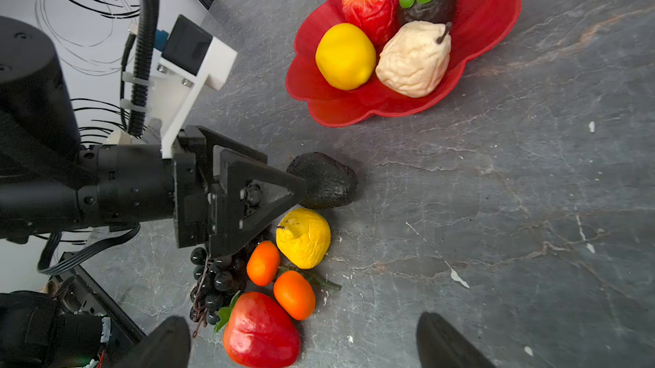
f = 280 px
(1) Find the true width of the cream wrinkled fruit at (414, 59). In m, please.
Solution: 0.063m.
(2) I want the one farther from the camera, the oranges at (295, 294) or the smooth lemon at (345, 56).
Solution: The smooth lemon.
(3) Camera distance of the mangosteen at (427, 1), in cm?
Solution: 28.5cm.
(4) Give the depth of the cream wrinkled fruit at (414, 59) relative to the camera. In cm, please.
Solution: 24.5cm.
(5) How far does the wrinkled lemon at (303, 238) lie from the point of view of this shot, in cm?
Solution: 26.1cm.
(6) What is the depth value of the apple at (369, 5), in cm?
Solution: 32.0cm.
